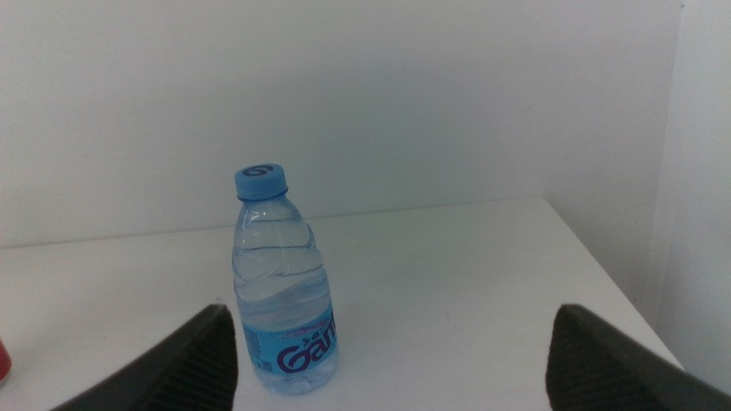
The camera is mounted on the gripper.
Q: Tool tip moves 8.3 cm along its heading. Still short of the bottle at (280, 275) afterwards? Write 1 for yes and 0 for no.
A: 1
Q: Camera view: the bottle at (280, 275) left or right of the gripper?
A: left
